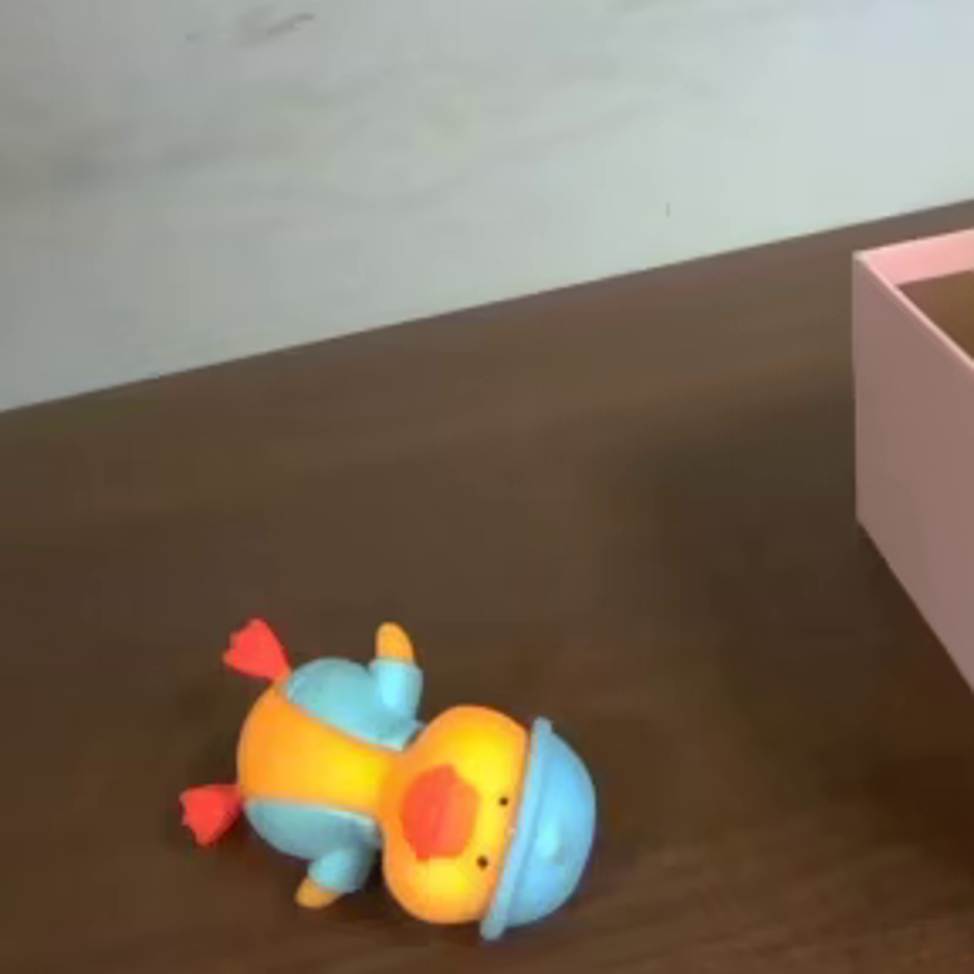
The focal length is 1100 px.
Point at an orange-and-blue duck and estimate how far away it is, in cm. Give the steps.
Pixel: (451, 799)
Edge pixels: (241, 732), (591, 837)
Span in the image = sqrt((591 - 241)^2 + (837 - 732)^2) = 365 px
Physical span ≈ 9.7 cm
Depth = focal length * physical span / span in the image = 1100 * 9.7 / 365 = 29.2 cm
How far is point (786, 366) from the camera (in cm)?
49.8
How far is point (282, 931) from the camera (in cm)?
29.0
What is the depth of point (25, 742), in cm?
37.6
